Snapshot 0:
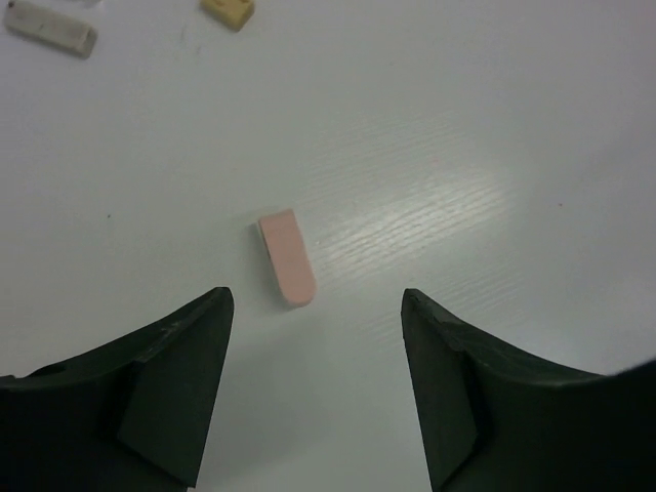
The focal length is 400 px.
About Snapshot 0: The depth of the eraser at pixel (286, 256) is 0.249 m.
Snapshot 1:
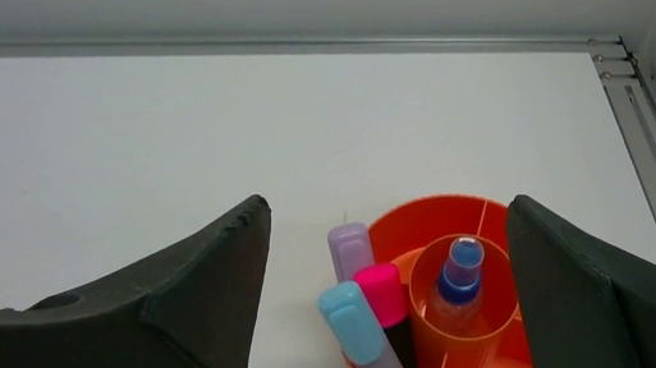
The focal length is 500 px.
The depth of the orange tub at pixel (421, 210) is 0.343 m.
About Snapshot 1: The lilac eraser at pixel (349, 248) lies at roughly 0.279 m from the camera.
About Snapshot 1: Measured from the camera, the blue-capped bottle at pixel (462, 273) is 0.250 m away.
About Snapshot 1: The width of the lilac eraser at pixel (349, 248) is 0.023 m.
